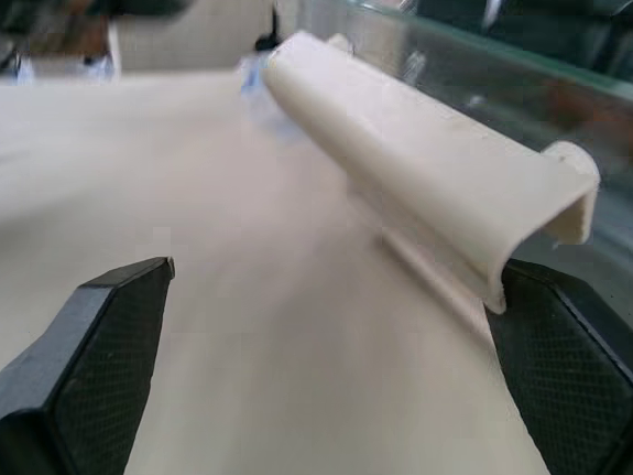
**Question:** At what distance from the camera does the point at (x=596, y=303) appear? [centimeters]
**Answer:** 7.0

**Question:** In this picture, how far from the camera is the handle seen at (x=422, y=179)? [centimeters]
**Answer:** 9.1

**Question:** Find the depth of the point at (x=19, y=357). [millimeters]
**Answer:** 60

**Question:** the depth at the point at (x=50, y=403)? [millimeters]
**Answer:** 53

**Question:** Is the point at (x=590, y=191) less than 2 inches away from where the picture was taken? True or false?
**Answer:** False.

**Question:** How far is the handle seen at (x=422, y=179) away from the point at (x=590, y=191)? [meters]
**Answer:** 0.031

